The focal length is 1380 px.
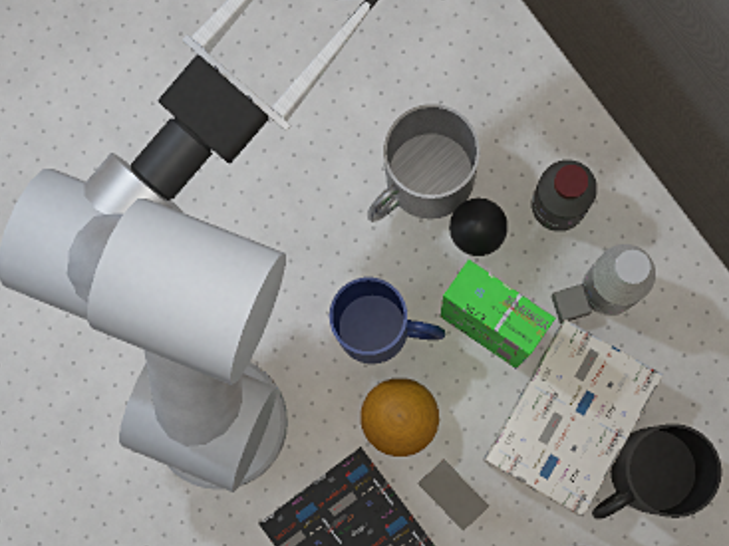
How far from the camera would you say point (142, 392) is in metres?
1.173

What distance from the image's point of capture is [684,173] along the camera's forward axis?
81.51 inches

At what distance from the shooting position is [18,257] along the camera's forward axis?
1032mm

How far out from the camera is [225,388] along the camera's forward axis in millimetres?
1071

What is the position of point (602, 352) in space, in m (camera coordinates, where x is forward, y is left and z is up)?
(1.296, -0.222, -0.074)

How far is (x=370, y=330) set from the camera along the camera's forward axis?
1366mm

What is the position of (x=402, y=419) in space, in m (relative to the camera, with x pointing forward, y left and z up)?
(1.287, -0.035, -0.137)

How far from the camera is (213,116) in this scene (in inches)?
41.46

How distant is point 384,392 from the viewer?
1.300 m

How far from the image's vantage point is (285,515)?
4.392 ft

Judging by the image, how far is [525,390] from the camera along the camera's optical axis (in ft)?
4.256

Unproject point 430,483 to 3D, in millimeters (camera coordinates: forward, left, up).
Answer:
(1297, -62, -198)
